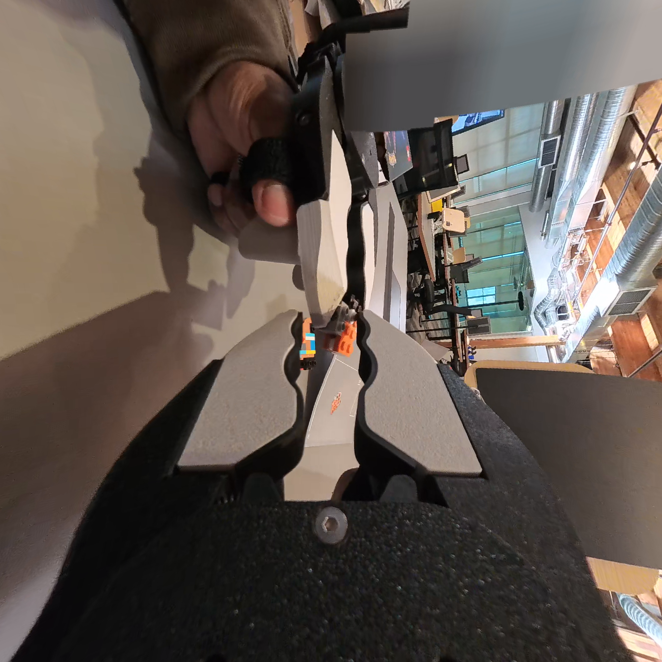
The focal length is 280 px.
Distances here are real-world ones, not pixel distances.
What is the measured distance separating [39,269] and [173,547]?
0.147m

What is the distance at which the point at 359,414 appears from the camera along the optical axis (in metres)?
0.076

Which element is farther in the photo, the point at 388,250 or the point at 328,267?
the point at 388,250

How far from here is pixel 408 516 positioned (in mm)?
51

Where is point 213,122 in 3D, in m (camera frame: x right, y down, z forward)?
(-0.072, -0.129, 0.172)

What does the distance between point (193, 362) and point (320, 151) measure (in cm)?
15.1

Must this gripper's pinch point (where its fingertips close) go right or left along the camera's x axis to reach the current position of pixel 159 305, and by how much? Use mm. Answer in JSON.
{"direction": "left", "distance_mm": 106}

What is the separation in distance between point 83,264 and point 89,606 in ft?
0.498

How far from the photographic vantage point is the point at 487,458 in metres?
0.066

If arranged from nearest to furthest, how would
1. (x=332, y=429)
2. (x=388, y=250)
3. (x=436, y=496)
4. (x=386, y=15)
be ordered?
1. (x=436, y=496)
2. (x=386, y=15)
3. (x=332, y=429)
4. (x=388, y=250)

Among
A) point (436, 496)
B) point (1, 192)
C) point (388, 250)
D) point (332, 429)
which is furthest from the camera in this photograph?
point (388, 250)

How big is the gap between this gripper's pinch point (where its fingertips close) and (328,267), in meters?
0.027

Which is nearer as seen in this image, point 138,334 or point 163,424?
point 163,424

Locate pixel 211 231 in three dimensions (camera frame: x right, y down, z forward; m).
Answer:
(-0.091, -0.076, 0.212)

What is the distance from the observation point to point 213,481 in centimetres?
6.0

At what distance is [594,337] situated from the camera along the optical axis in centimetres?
465.2

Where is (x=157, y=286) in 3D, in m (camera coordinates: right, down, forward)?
(-0.108, -0.028, 0.172)

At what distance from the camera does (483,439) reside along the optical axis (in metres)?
0.070

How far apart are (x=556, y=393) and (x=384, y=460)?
610mm

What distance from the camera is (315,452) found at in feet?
1.033

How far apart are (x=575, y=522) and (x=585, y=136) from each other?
6483 mm

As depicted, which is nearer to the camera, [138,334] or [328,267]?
[328,267]

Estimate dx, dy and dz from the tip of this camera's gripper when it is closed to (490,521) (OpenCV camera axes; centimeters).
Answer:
(3.2, 4.6, -9.0)

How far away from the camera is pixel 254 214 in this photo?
6.81 inches

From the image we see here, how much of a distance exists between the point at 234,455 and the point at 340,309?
86 mm

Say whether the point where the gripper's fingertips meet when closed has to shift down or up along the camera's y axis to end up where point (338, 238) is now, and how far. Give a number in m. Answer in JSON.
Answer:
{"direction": "up", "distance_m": 0.036}

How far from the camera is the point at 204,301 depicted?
202 mm
